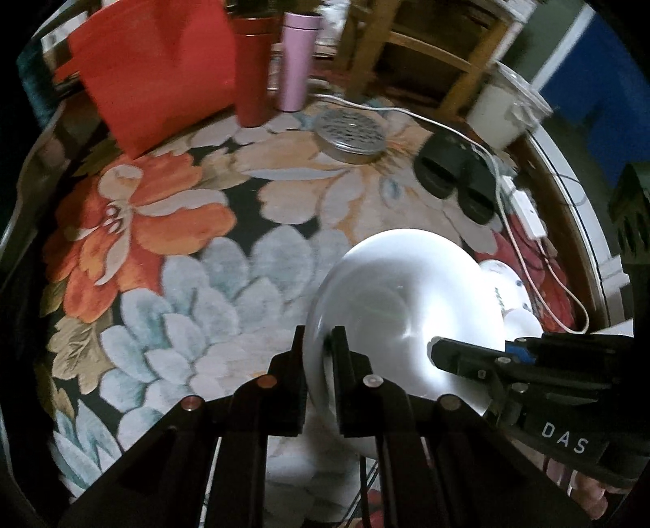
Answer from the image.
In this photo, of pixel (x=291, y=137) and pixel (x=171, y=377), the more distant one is pixel (x=291, y=137).
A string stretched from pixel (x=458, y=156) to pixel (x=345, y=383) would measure 497 mm.
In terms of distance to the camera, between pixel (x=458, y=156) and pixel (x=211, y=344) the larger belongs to pixel (x=458, y=156).
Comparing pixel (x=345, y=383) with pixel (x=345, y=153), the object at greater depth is pixel (x=345, y=153).
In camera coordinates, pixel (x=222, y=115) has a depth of 401 mm.
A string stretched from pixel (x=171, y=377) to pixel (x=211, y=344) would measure 69 mm.
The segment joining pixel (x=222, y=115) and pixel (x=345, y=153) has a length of 267 mm.
